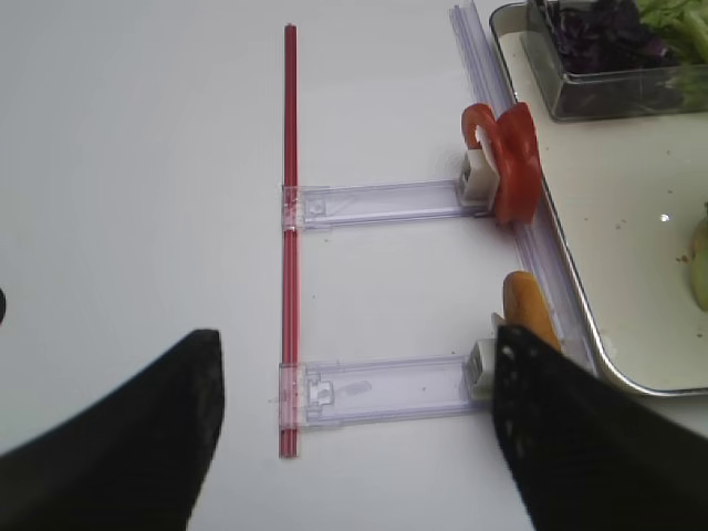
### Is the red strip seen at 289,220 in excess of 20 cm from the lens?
Yes.

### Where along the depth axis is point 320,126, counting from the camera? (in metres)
That's 0.397 m.

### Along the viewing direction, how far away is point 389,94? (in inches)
16.3 in or so.

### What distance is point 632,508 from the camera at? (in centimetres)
Depth: 6.0 cm.

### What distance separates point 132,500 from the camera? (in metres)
Estimated at 0.062 m.

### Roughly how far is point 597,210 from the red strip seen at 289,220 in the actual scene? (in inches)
Just about 7.9 in.

